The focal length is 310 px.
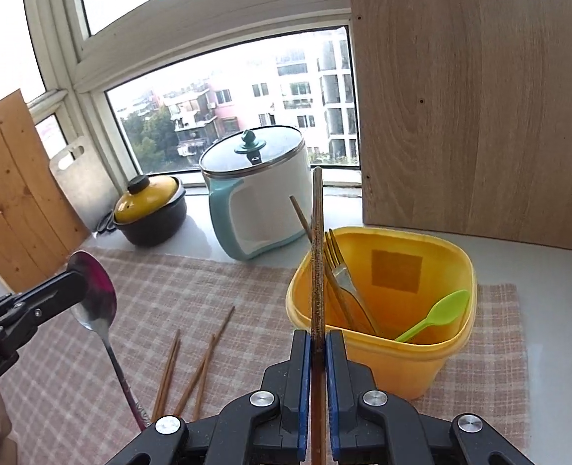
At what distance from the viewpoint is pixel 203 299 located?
0.438 meters

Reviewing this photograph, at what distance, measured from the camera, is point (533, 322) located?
0.282m

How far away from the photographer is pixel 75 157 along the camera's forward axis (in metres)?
0.640

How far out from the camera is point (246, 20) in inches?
15.95

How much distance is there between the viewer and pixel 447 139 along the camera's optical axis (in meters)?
0.370

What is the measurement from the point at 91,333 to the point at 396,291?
48.4cm

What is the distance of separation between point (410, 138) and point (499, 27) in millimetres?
216

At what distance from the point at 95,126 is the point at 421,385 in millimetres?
878

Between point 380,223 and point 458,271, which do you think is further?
point 380,223

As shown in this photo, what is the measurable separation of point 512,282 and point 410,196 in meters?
0.201

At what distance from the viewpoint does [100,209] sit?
722 millimetres

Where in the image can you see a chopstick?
(318, 247)

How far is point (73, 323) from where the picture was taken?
45.6 centimetres

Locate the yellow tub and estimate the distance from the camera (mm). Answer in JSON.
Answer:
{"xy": [428, 352], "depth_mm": 169}

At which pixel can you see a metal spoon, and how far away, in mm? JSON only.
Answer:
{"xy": [92, 289], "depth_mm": 159}

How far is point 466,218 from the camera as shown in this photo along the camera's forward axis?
16.29 inches

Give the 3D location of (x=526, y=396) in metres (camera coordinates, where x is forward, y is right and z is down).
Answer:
(0.213, 0.252, 0.170)

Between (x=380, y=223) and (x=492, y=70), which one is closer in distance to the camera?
(x=492, y=70)

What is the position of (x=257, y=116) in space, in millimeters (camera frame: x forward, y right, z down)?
(605, -63, -241)

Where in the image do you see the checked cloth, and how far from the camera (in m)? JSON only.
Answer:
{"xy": [75, 376], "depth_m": 0.364}

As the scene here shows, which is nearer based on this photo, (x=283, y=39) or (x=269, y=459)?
(x=269, y=459)
